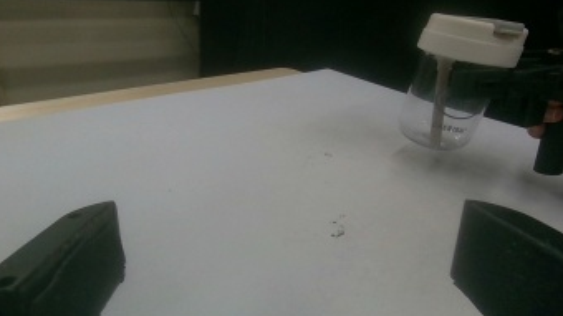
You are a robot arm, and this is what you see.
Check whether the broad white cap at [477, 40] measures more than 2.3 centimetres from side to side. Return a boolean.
True
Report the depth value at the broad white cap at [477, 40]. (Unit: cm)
28.8 centimetres.
